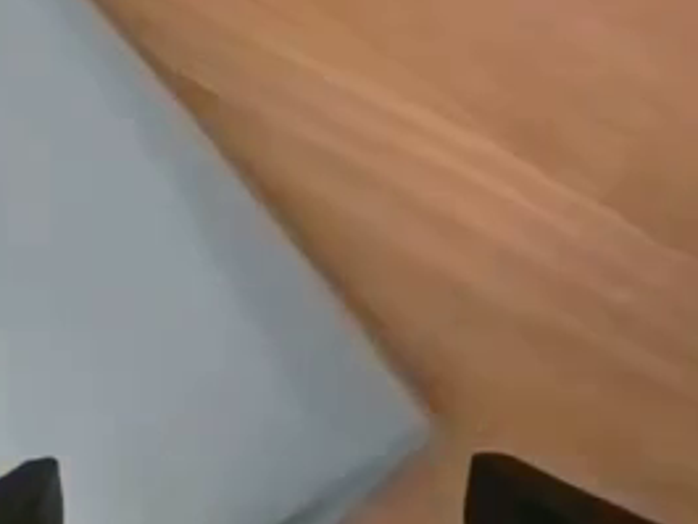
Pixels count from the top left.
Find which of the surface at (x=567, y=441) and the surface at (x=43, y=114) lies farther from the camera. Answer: The surface at (x=43, y=114).
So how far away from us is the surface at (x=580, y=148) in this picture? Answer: Roughly 118 millimetres.
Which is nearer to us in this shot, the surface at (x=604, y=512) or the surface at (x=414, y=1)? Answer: The surface at (x=604, y=512).
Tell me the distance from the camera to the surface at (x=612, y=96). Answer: Roughly 115 millimetres.
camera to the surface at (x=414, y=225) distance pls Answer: Roughly 129 millimetres.
